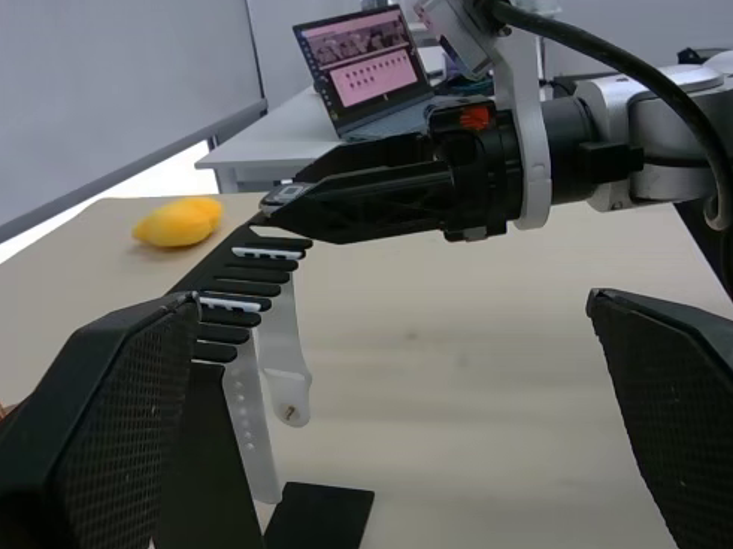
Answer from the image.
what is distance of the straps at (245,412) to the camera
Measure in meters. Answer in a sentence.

The z-distance from the camera to the straps at (245,412) is 0.207 metres.

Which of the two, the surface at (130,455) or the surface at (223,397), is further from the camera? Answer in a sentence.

For the surface at (130,455) versus the surface at (223,397), the deeper object is the surface at (223,397).

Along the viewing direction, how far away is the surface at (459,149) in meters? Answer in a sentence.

The z-distance from the camera to the surface at (459,149) is 0.240 metres.

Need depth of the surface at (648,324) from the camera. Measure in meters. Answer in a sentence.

In camera coordinates, the surface at (648,324) has a depth of 0.085 metres.

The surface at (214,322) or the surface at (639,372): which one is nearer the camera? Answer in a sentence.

Of the two, the surface at (214,322) and the surface at (639,372), the one nearest the camera is the surface at (639,372).

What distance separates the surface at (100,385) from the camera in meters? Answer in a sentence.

From the look of it, the surface at (100,385) is 0.066 metres from the camera.

